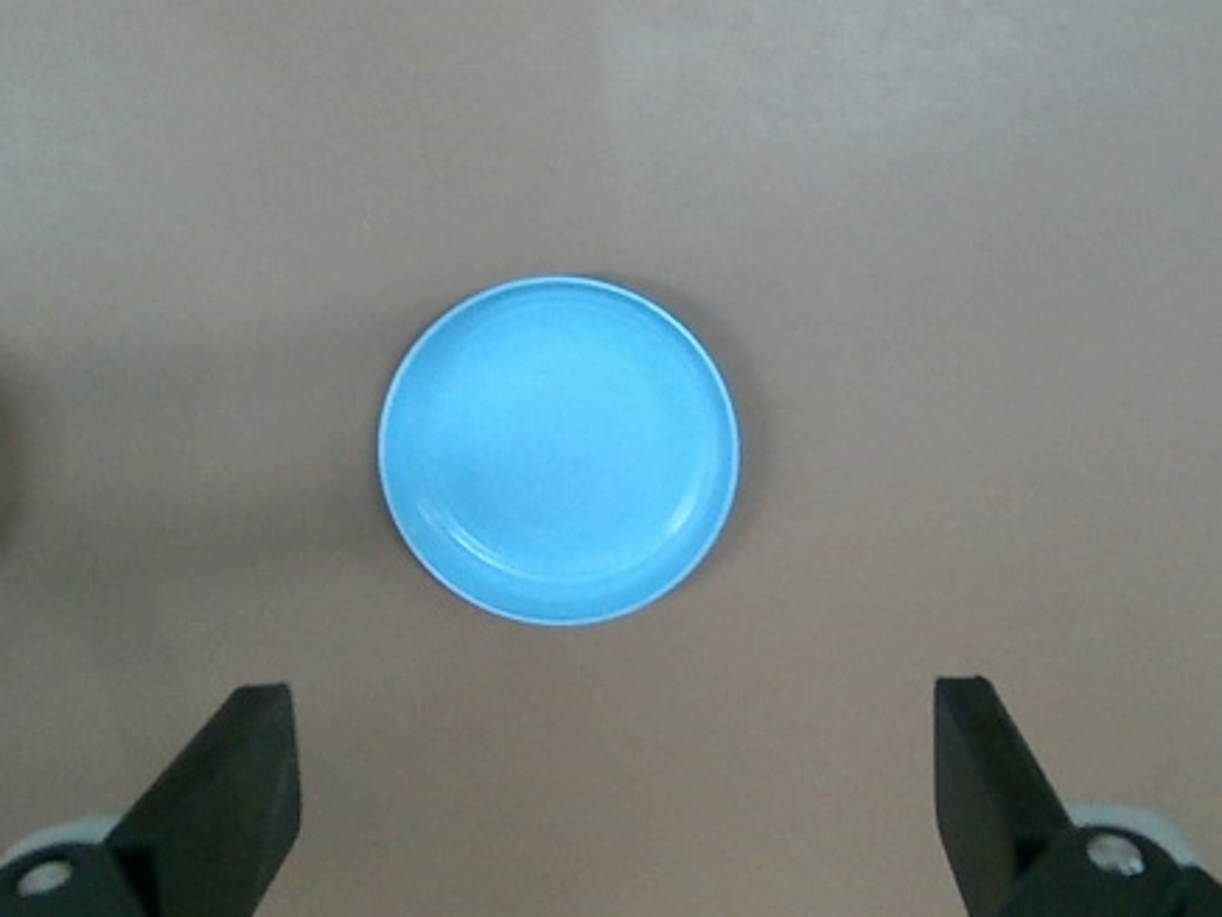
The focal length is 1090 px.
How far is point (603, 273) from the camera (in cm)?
61.0
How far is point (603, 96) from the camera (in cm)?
59.7
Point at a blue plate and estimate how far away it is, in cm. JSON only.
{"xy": [559, 424], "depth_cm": 61.4}
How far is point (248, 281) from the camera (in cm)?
60.8
